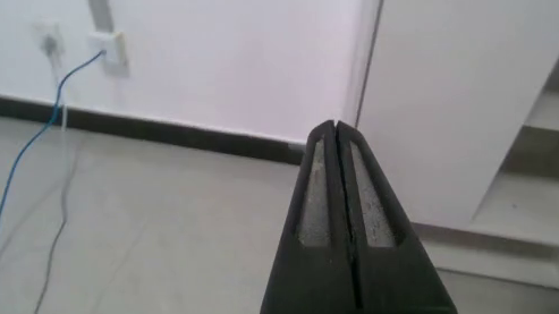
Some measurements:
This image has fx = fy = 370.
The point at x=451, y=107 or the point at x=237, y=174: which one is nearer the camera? the point at x=451, y=107
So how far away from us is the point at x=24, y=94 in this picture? about 863 millimeters
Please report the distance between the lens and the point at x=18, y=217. about 722 millimeters
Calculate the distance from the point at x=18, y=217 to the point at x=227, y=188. about 385 millimeters
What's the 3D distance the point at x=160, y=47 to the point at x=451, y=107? about 546 millimeters
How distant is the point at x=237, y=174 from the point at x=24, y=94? about 518 millimeters
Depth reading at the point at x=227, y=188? about 775 millimeters
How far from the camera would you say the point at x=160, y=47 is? about 728 millimeters
